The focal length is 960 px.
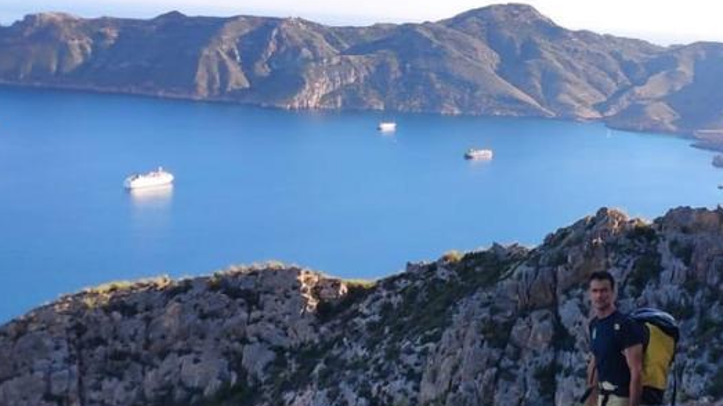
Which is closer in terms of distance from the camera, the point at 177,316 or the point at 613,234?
the point at 613,234

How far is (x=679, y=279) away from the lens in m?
22.8

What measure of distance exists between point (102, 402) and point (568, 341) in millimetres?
14285

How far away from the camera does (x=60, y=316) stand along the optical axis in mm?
31432

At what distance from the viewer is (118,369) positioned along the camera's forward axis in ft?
97.6

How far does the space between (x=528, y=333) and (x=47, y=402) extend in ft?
48.3

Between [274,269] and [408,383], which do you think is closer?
[408,383]

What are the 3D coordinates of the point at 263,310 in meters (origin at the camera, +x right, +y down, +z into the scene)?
(-2.87, 3.22, 29.53)

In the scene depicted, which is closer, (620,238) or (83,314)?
(620,238)

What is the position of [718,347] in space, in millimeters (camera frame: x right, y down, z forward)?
(7968, 3248, 20692)

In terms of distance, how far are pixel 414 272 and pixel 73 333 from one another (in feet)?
34.9

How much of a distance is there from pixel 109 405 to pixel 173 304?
3.39m

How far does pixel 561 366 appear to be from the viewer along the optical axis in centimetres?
2235

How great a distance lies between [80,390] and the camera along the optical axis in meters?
29.7

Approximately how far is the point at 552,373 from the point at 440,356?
2.95 metres

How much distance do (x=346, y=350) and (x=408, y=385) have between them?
140 inches

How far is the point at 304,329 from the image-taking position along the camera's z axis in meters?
28.6

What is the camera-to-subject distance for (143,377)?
1157 inches

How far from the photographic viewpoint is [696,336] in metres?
21.3

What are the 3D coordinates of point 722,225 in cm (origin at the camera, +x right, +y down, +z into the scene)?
(920, 60, 2355)

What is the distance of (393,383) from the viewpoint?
2405 centimetres
